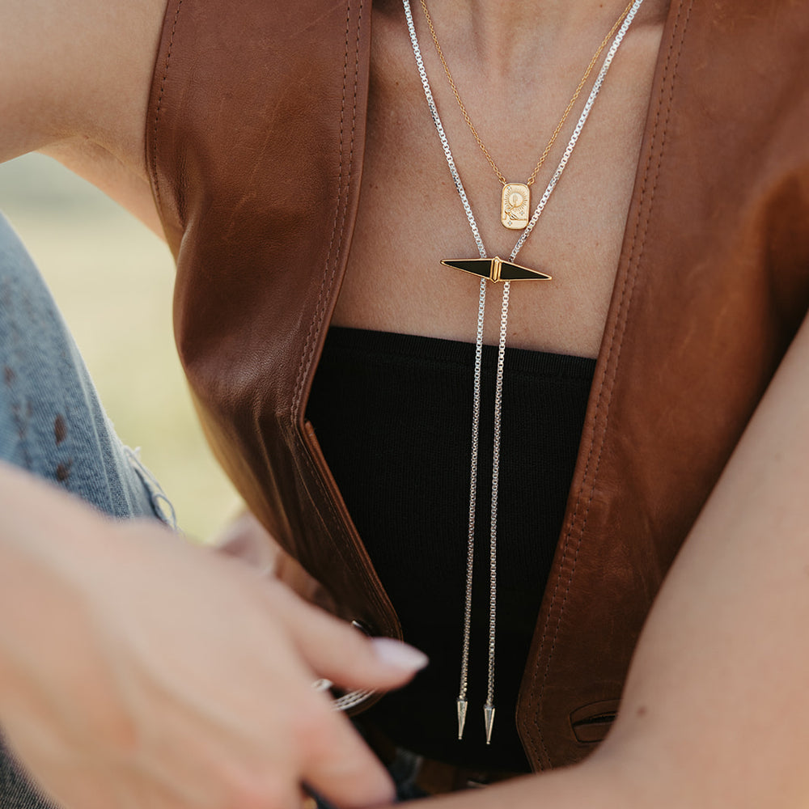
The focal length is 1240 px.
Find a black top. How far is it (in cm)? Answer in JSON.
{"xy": [427, 511], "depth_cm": 58.3}
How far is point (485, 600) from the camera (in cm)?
58.6
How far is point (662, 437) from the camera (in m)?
0.522
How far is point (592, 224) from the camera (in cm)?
55.1
